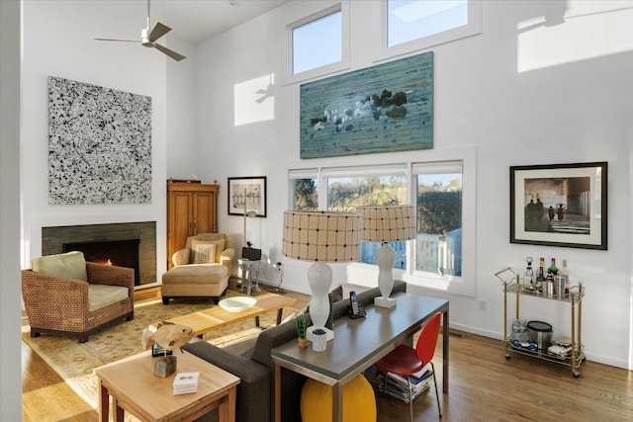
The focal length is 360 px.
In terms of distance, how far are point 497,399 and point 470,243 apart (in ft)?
5.93

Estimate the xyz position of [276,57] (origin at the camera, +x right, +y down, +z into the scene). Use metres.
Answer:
(-0.69, -2.64, 6.18)

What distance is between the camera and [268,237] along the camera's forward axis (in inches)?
251

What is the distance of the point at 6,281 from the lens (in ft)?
4.36

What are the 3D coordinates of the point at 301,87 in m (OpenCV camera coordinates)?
(-0.25, -2.00, 5.79)

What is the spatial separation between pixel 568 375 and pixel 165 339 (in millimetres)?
3408

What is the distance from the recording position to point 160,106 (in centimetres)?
619

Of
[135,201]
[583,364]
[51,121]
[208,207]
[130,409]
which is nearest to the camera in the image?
[130,409]

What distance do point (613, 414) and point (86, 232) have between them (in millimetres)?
6353

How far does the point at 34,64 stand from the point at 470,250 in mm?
6120

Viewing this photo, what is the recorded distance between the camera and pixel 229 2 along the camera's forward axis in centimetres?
602

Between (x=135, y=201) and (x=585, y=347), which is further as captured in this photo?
(x=135, y=201)

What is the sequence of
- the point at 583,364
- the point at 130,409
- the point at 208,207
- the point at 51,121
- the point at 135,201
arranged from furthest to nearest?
the point at 208,207 → the point at 135,201 → the point at 51,121 → the point at 583,364 → the point at 130,409

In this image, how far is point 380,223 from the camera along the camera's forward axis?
2.77 m

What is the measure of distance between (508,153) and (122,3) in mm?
6077

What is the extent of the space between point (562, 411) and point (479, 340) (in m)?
1.32

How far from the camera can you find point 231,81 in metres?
6.95

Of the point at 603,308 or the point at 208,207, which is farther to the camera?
the point at 208,207

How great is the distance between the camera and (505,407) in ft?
8.85

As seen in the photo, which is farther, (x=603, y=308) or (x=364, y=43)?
(x=364, y=43)

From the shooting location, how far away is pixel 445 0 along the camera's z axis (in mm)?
4402

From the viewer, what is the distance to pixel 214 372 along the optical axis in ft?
6.44

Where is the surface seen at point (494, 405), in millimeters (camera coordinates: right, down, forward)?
(1350, 1481, 2723)
